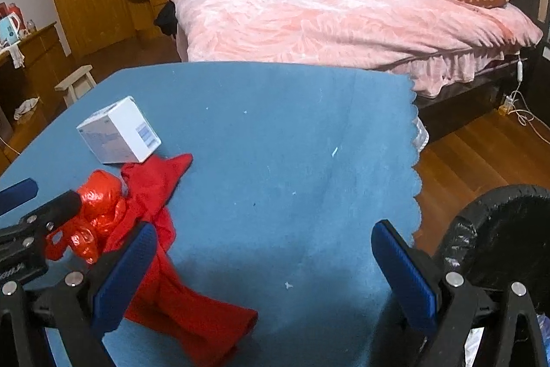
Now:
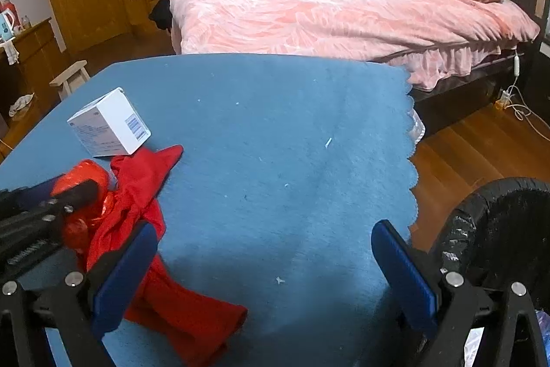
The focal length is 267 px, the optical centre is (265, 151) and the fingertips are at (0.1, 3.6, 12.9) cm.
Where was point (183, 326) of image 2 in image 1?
[196, 329]
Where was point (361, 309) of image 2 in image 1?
[365, 313]
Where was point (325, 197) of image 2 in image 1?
[331, 204]
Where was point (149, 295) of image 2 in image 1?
[161, 299]
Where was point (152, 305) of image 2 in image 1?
[163, 309]
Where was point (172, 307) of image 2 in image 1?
[185, 311]
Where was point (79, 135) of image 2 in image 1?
[88, 142]
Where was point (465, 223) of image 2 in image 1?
[466, 230]
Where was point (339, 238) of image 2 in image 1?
[344, 244]
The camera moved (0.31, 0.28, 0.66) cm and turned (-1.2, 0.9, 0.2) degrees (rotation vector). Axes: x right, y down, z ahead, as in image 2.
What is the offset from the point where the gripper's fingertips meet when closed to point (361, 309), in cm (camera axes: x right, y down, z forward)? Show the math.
Same point in image 1: (365, 313)
Lens distortion: too large to triangulate
Depth: about 13.5 cm
Right of the camera: about 5.9 cm
Down from the camera: about 9.8 cm
From the fingertips = (right, down, depth) - fingertips = (5.9, 9.8, 13.5) - (0.1, 3.6, 12.9) = (5.8, 6.2, 0.6) cm
Would the fingertips close on that exact spot? no
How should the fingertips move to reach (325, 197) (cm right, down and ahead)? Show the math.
Same point in image 1: (331, 204)
Lens distortion: small
Corrected for the turn = (331, 204) rotated by (1.2, -0.9, -0.2) degrees = (326, 198)
Parallax in x = 326 - 325 = 1 px, too small to triangulate
Depth: about 20.2 cm
Right of the camera: about 4.7 cm
Down from the camera: about 3.6 cm
From the fingertips = (right, down, depth) - fingertips = (4.7, 3.6, 20.2) - (0.1, 3.6, 12.9) = (4.6, 0.0, 7.3) cm
Would the fingertips close on that exact spot? no
